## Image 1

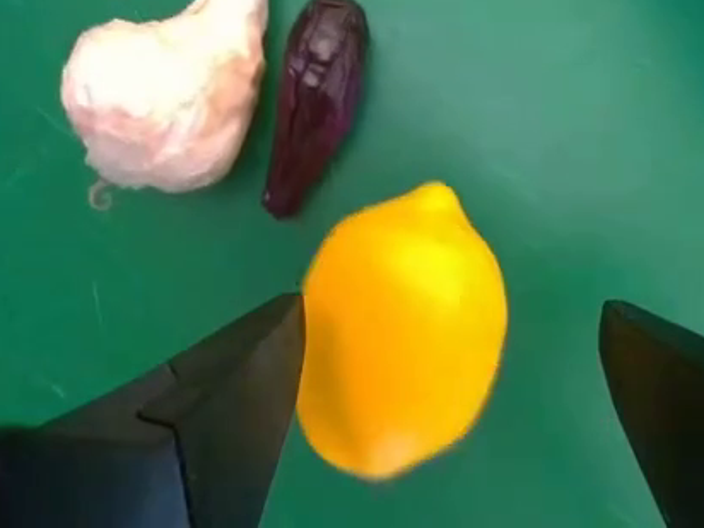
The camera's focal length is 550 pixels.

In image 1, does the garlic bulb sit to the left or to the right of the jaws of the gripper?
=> left
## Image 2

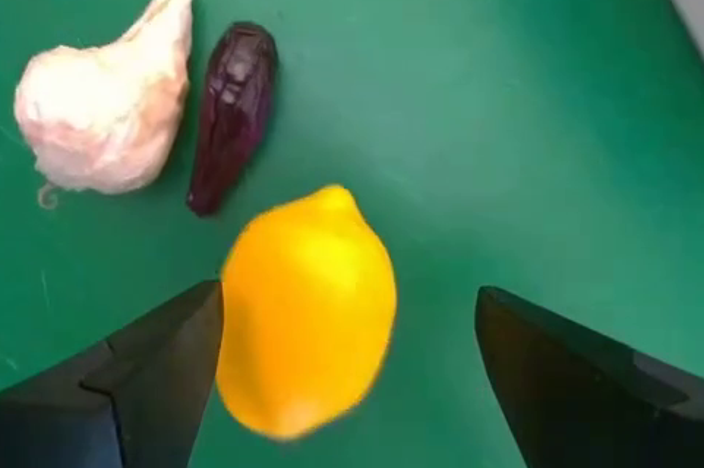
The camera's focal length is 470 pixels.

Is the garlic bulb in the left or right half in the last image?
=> left
